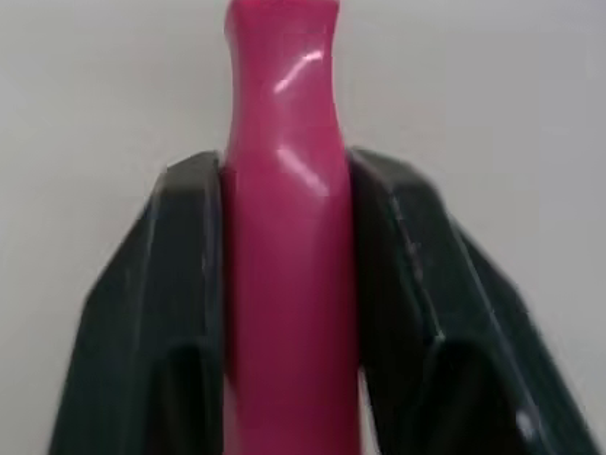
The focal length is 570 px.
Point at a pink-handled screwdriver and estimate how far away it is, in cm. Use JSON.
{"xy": [291, 364], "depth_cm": 7.4}
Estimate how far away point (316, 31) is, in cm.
9.1
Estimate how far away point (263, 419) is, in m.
0.073
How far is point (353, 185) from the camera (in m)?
0.084
